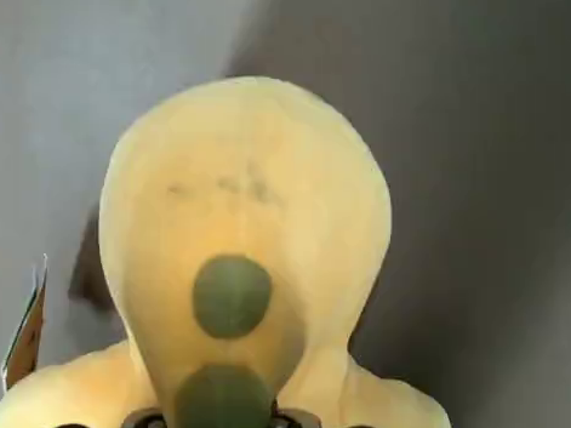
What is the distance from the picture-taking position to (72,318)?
0.293 m

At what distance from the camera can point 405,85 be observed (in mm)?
230

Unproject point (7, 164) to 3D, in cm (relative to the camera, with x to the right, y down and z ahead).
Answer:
(-15.3, -2.7, 25.0)

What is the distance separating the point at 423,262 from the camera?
270 mm

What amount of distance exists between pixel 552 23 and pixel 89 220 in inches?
9.85

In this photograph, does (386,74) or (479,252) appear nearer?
(386,74)

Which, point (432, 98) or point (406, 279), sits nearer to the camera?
point (432, 98)

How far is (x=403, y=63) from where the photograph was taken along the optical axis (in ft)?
0.740

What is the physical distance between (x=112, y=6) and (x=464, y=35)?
0.162 meters

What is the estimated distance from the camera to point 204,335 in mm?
113

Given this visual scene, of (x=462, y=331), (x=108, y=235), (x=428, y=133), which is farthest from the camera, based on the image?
(x=462, y=331)

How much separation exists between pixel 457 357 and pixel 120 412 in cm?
23.1

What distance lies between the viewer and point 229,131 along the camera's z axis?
12.9 centimetres

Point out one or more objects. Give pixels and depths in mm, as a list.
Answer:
- doll (244, 217): 120 mm

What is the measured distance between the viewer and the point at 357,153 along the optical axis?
0.147 m

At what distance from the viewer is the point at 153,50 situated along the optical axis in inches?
8.85

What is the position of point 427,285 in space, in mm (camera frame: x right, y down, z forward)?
(82, 42, 276)

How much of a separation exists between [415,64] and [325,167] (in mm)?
119
